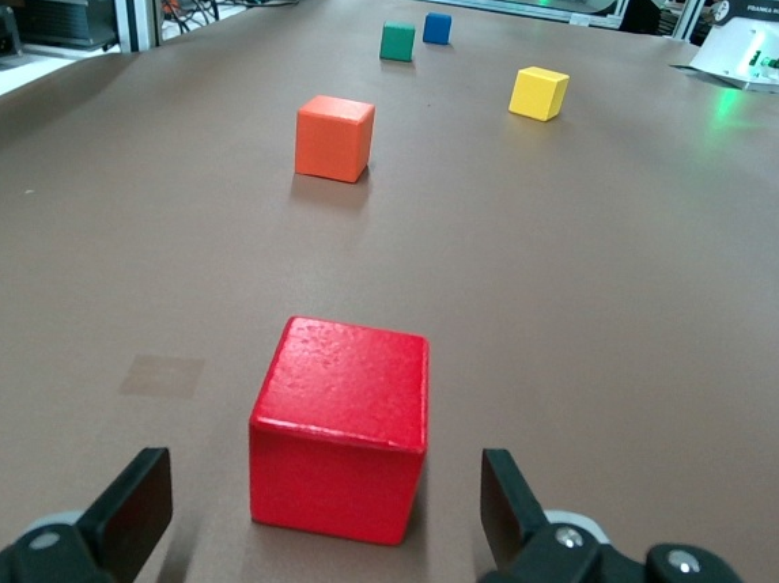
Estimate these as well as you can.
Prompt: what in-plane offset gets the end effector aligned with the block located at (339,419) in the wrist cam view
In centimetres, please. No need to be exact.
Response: right by 0cm, then up by 2cm

